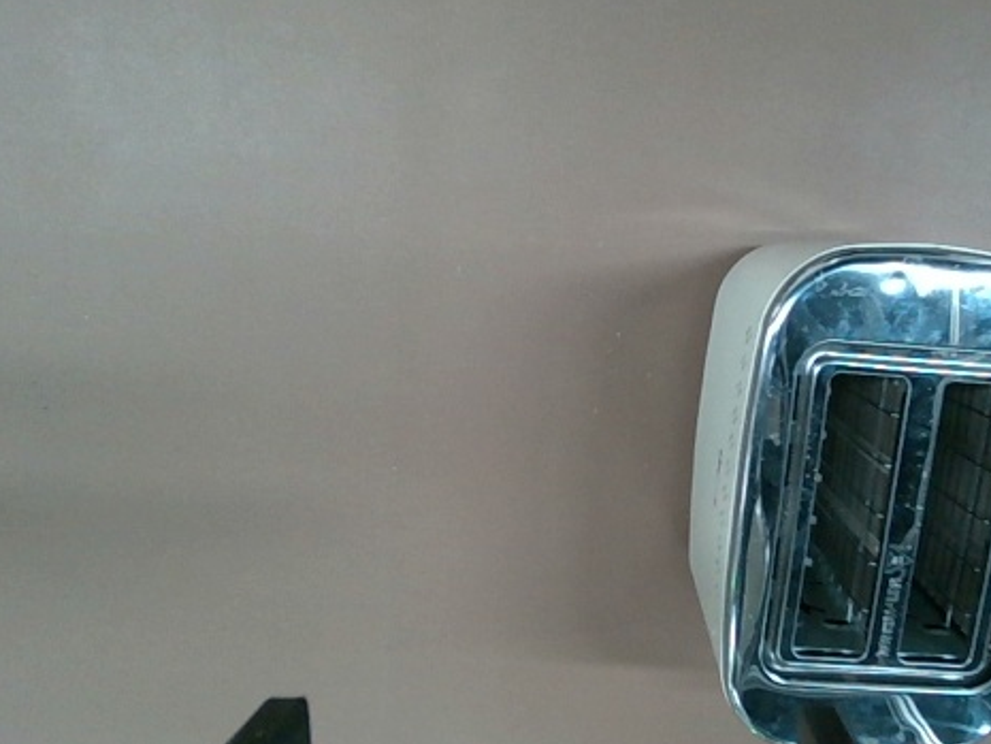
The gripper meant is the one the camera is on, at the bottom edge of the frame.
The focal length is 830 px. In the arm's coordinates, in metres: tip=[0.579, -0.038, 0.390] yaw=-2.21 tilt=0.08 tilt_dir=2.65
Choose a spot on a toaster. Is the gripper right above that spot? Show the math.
Toaster: pixel (900, 482)
Where the gripper would land: (585, 395)
Offset right in the picture ≈ 0.146 m
Offset up in the picture ≈ -0.012 m
Picture right, in the arm's axes = (cos(yaw), sin(yaw)) = (cos(-2.21), sin(-2.21)) = (-0.597, -0.803)
Picture up, in the arm's axes = (-sin(yaw), cos(yaw)) = (0.803, -0.597)
Move = offset right × picture right + offset up × picture up = 0.146 × (-0.597, -0.803) + (-0.012) × (0.803, -0.597) = (-0.097, -0.110) m
New position = tip + move = (0.579, -0.038) + (-0.097, -0.110) = (0.482, -0.148) m
Distance to move = √((-0.097)² + (-0.110)²) = 0.147 m
Lined up (within 0.02 m)? 0.147 ≥ 0.02, so no
